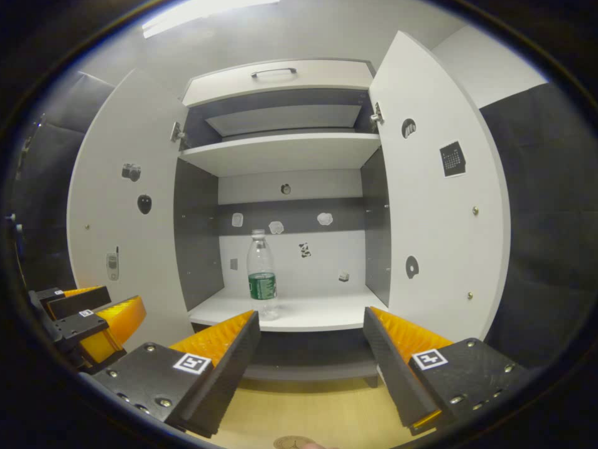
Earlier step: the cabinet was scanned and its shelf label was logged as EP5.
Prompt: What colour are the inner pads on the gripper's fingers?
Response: Orange-yellow.

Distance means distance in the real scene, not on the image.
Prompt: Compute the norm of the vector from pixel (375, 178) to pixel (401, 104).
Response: 26.5 cm

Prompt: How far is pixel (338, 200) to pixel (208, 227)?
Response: 41.9 cm

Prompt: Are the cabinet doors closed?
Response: No, they're open.

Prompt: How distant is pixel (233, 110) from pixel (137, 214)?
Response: 39.4 cm

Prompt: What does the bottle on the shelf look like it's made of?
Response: It looks like it's made of clear plastic.

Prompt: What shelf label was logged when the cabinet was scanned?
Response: EP5

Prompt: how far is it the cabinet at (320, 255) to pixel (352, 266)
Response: 11.6 cm

